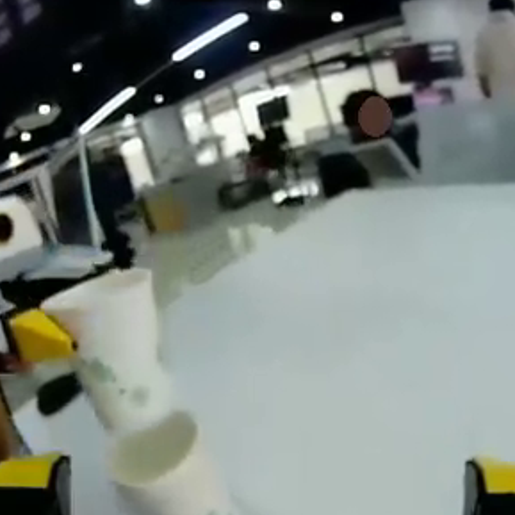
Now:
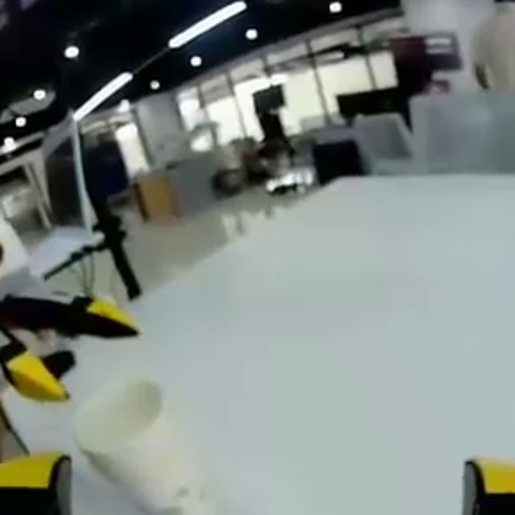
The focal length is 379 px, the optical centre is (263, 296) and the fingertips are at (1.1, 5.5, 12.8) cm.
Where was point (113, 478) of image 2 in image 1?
[130, 505]
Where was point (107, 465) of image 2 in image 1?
[125, 494]
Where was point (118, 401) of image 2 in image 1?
[133, 423]
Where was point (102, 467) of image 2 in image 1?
[120, 495]
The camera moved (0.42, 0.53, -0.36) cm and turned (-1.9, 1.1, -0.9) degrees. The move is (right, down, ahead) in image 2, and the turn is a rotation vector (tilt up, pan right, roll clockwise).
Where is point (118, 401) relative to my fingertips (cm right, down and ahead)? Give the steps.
Same point in image 1: (133, 423)
Lens distortion: too large to triangulate
Depth ~ 26.1 cm
Right of the camera ~ -10.8 cm
Down from the camera ~ 7.9 cm
From the fingertips = (right, down, depth) - fingertips = (-10.8, 7.9, 26.1) - (1.1, 5.5, 12.8) = (-11.9, 2.4, 13.3) cm
Between the fingers? no
